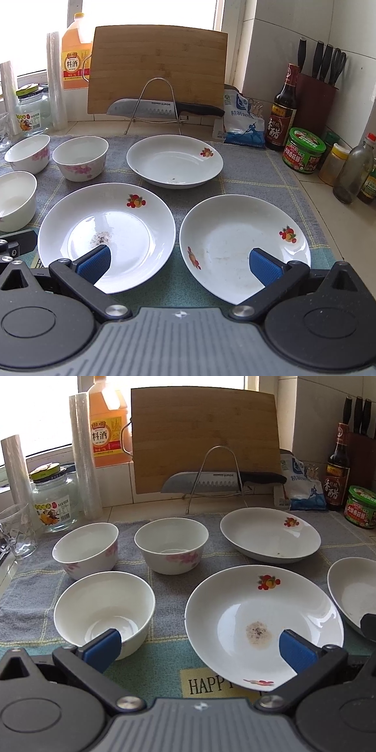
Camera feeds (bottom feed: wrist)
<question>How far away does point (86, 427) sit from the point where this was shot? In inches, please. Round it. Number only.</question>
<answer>16</answer>
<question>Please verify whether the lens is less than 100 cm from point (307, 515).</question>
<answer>Yes.</answer>
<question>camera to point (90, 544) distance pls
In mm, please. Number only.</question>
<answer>384</answer>
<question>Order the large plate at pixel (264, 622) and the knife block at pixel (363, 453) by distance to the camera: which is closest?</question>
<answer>large plate</answer>
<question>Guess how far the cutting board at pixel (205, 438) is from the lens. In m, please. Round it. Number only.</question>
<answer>0.48</answer>
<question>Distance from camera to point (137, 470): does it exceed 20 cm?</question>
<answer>Yes.</answer>
